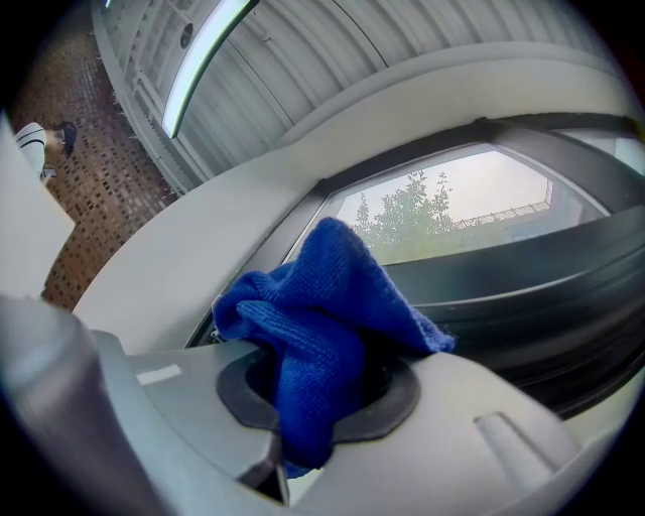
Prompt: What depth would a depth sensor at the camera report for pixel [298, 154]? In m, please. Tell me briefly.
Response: Approximately 0.803 metres.

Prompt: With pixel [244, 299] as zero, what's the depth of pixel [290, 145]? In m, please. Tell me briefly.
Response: Approximately 0.692 metres.

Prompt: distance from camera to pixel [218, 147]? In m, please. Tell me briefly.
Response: Pixel [218, 147] sits about 1.172 metres away.

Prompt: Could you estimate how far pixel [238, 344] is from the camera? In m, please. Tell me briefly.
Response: It's about 0.070 metres away.

